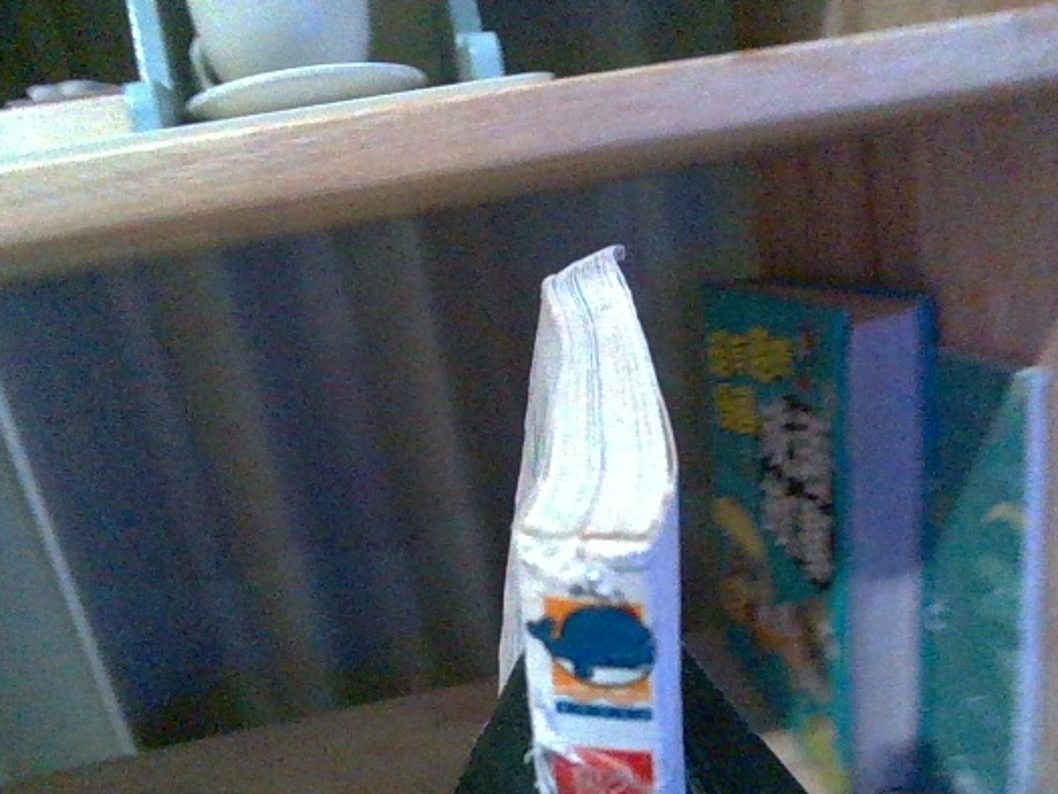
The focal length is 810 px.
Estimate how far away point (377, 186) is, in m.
0.19
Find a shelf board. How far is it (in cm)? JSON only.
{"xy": [198, 186], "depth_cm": 18.5}
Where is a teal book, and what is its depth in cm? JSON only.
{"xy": [986, 490], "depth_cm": 30.7}
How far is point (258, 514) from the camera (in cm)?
58.8
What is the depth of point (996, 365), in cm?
28.7
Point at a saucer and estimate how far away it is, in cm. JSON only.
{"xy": [333, 81], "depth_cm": 21.6}
